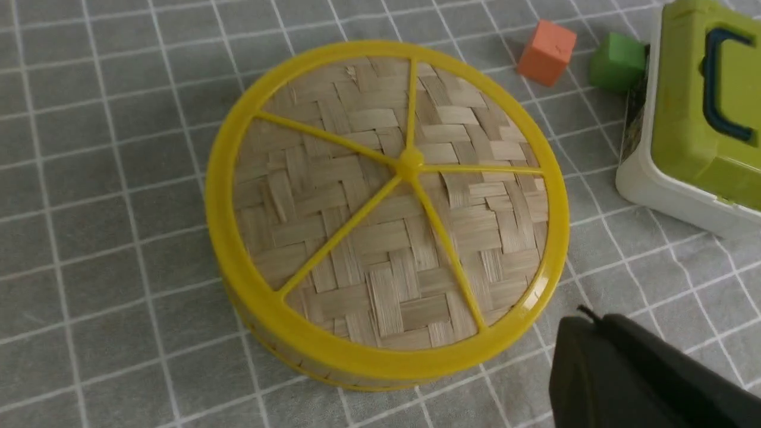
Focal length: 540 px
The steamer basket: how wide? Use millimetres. Around 223 millimetres
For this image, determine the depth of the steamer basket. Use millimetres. Around 309 millimetres
